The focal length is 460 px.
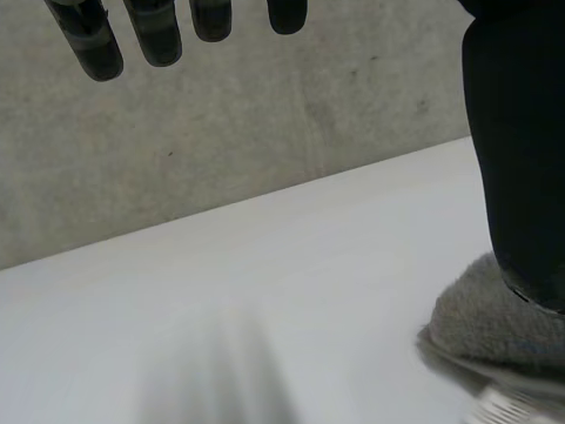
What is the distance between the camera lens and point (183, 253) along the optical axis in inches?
22.70

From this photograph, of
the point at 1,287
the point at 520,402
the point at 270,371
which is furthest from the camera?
the point at 1,287

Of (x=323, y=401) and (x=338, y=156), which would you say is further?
(x=338, y=156)

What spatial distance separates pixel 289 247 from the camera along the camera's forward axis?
51.6 cm

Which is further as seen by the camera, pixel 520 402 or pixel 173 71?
pixel 173 71

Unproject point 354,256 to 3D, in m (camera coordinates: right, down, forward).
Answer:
(0.071, 0.044, 0.456)

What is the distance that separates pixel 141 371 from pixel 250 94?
462mm

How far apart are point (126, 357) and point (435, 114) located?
62.9 centimetres

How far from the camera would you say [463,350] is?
10.60 inches

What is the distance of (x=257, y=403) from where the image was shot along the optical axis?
0.291 meters

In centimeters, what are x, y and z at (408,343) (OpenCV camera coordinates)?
(8.6, 9.0, 31.2)

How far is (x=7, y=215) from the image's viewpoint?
670 mm

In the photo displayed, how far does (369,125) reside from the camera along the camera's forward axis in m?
0.758

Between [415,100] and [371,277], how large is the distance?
45.9cm

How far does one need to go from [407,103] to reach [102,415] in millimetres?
641

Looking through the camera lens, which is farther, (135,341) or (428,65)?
(428,65)

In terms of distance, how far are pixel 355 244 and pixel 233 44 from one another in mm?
370

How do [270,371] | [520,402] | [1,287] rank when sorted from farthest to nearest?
[1,287] → [270,371] → [520,402]

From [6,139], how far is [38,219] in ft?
0.388

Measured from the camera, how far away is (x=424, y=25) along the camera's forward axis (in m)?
0.733

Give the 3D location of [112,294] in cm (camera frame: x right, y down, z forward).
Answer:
(-18.2, 8.8, 50.2)

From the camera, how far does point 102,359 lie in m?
0.379

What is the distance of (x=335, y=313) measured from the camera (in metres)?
0.367
